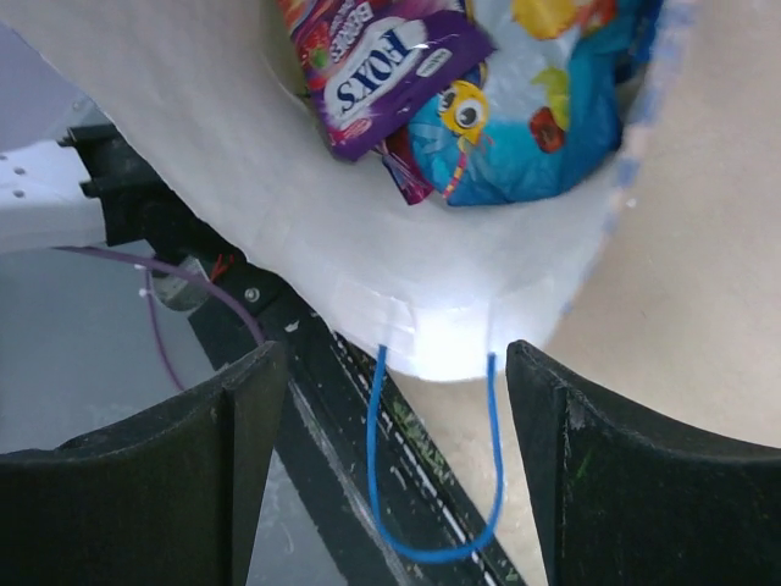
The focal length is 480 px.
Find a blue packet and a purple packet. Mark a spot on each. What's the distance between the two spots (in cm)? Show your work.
Blue packet: at (519, 128), depth ≈ 31.3 cm
Purple packet: at (375, 57), depth ≈ 30.7 cm
Difference across the image ≈ 10.4 cm
Depth difference = 31.3 - 30.7 = 0.6 cm
Total distance = sqrt(difference across the image^2 + depth difference^2) = sqrt(10.4^2 + 0.6^2) = 10.4 cm
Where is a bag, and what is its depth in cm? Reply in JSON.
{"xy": [435, 281], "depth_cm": 31.5}
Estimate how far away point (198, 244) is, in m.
0.423
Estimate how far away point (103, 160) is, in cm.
34.0
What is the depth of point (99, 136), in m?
0.347
